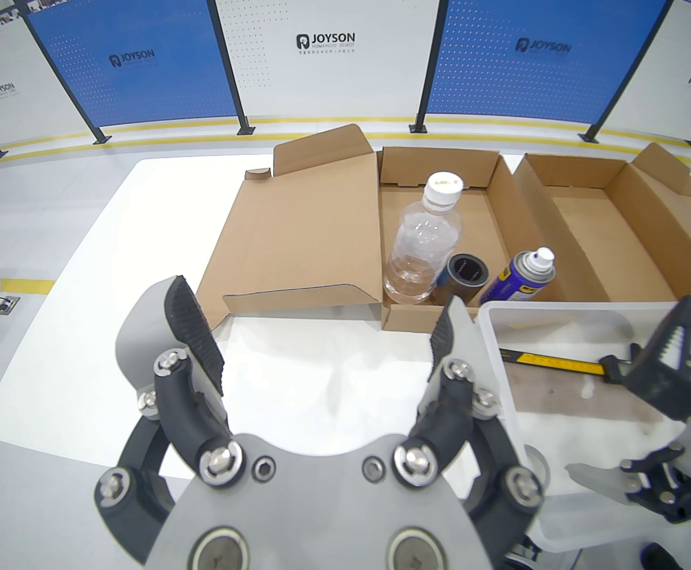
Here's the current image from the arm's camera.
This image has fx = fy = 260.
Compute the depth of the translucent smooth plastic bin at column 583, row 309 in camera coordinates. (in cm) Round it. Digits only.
25
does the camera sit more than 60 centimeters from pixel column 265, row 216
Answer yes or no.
No.
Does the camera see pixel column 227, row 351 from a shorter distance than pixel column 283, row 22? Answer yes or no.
Yes.
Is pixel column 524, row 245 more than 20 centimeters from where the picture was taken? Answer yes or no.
Yes.
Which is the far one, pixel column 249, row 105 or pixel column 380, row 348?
pixel column 249, row 105
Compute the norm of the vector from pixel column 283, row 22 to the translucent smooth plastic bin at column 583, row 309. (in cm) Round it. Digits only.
232
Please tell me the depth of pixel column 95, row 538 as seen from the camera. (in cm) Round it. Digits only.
24
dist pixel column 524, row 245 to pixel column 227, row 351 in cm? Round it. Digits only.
45
